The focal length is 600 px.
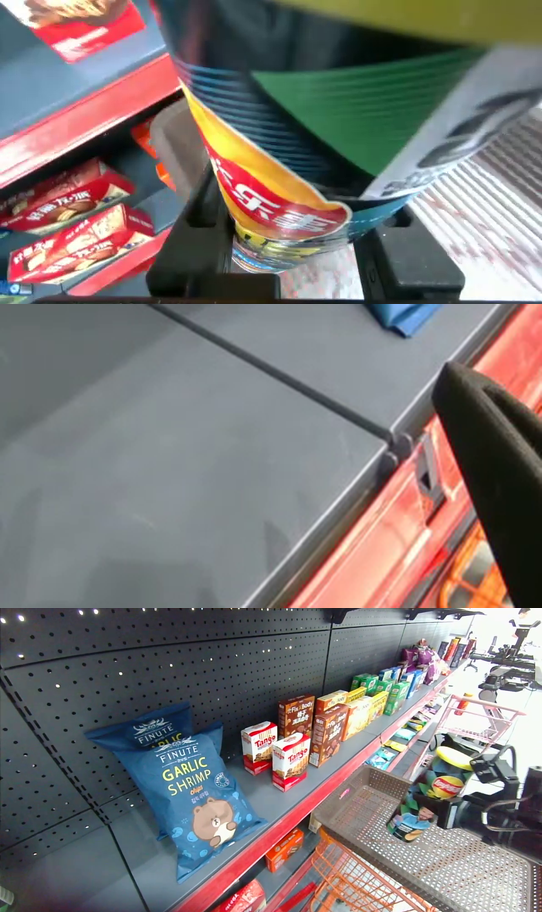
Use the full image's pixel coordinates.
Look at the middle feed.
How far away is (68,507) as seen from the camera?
22.8cm

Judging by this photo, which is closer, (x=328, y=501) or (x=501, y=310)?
(x=328, y=501)

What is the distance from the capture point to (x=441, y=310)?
1.059 ft

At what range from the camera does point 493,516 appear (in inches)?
4.39

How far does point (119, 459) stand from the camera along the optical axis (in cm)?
24.5

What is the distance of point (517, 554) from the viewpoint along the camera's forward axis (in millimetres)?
105

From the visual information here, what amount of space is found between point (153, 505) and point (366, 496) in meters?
0.088

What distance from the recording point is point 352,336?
30.6cm

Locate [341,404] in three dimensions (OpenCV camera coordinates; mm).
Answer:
(30, -23, 278)

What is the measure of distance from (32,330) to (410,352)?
188 millimetres

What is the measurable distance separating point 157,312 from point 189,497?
0.114 m

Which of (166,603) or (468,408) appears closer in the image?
(468,408)

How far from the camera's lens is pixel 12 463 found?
0.776 ft

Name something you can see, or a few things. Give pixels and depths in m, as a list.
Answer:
- shelf (119,425): 0.255 m

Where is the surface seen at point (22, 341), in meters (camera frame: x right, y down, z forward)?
(-0.124, -0.057, 0.279)

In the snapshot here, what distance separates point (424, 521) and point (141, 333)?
0.164 m

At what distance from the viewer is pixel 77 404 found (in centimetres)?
26.0

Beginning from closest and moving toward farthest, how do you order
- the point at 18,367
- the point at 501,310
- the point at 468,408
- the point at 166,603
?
1. the point at 468,408
2. the point at 166,603
3. the point at 18,367
4. the point at 501,310
